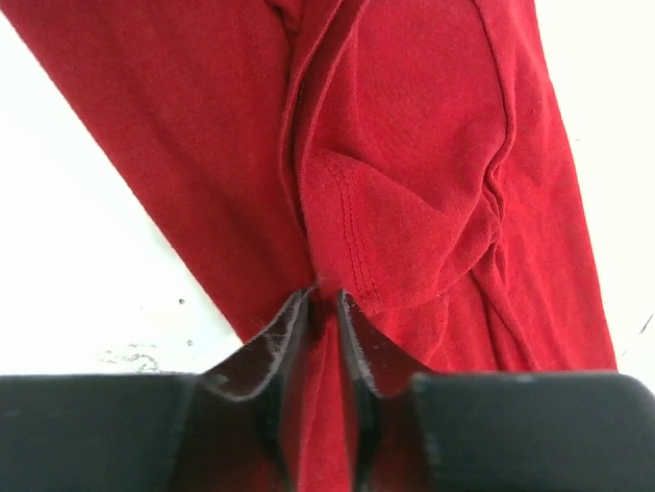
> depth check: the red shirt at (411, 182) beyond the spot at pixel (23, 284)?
yes
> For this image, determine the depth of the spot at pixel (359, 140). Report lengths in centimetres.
15.7 centimetres from the camera.
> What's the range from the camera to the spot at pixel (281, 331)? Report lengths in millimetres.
Close to 105 millimetres.
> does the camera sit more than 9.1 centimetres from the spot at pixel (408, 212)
yes
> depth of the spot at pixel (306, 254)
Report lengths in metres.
0.151 metres from the camera.
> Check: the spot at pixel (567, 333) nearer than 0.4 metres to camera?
yes
